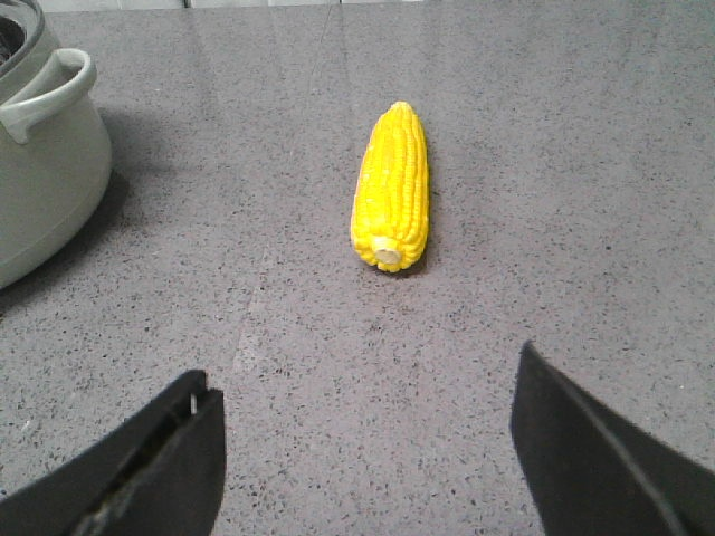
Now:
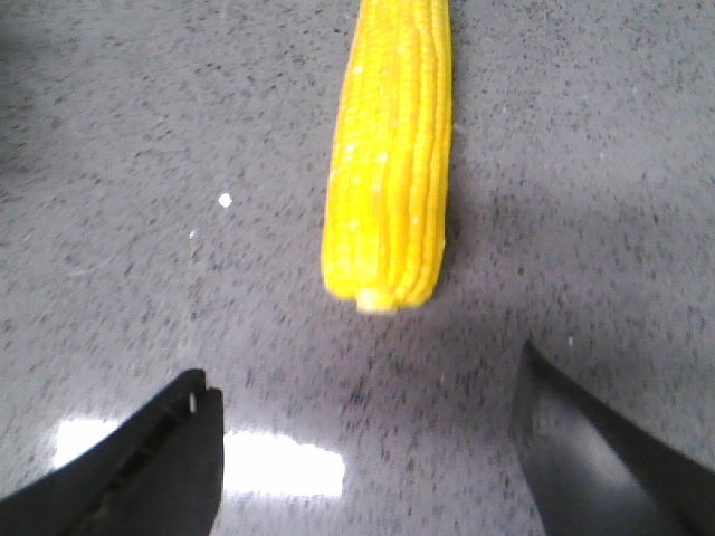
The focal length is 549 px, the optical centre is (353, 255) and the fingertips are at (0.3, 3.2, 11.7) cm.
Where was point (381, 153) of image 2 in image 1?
[385, 170]
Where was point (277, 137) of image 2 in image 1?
[322, 202]
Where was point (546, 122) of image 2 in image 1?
[491, 189]
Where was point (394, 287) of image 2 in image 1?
[396, 229]
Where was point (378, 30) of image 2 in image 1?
[382, 131]
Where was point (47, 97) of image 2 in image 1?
[181, 189]
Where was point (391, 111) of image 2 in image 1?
[390, 155]
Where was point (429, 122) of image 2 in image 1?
[413, 162]
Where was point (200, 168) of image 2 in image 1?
[272, 217]
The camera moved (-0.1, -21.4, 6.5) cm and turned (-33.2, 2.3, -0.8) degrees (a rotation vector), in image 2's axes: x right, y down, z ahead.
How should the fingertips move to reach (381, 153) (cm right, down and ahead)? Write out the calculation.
Match in image 1: (385, 170)
Lens distortion: small
Without the rotation = (385, 170) rotated by (33.2, -2.3, 0.8) degrees = (373, -238)
Shift in y = -238 - 153 = -391 px
Pixels from centre = -238 - 255 = -493 px
Depth = (focal length × move down - pixels from centre × move ahead) / shift = (549 × (-21.4) - (-493) × 6.5) / (-391) = (-11748.6 - (-3204.5)) / (-391) = -8544.1 / (-391) = 21.9 cm
Right of the camera = (x - centre x) × depth / focal length = (381 - 353) × 21.9 / 549 = 1.1 cm
Down from the camera = (y - centre y) × depth / focal length = (153 - 255) × 21.9 / 549 = -4.1 cm
Offset = (right, down, depth) - fingertips = (1.1, -4.1, 21.9) - (0.3, 3.2, 11.7) = (0.8, -7.3, 10.2) cm
Is that point where the fingertips would close? no
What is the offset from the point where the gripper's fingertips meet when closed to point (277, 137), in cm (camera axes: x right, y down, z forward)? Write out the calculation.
Match in image 1: (322, 202)
Lens distortion: small
Without the rotation = (322, 202) rotated by (33.2, -2.3, 0.8) degrees = (291, -187)
Shift in y = -187 - 137 = -324 px
Pixels from centre = -187 - 255 = -442 px
Depth = (focal length × move down - pixels from centre × move ahead) / shift = (549 × (-21.4) - (-442) × 6.5) / (-324) = (-11748.6 - (-2873)) / (-324) = -8875.6 / (-324) = 27.4 cm
Right of the camera = (x - centre x) × depth / focal length = (277 - 353) × 27.4 / 549 = -3.8 cm
Down from the camera = (y - centre y) × depth / focal length = (137 - 255) × 27.4 / 549 = -5.9 cm
Offset = (right, down, depth) - fingertips = (-3.8, -5.9, 27.4) - (0.3, 3.2, 11.7) = (-4.1, -9.1, 15.7) cm
Is that point where the fingertips would close? no
